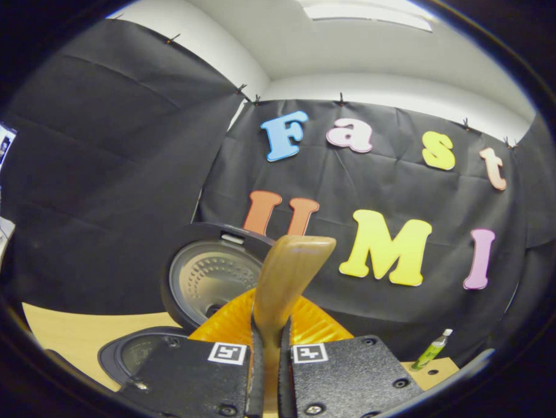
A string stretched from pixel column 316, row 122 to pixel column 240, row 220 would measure 30.5 in.
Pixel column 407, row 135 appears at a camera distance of 32.4 in.
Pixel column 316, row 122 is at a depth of 41.1 in.
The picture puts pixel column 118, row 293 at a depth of 24.3 in.
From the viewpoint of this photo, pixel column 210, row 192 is 38.7 in away.
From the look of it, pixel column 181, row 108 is 33.6 in from the camera.
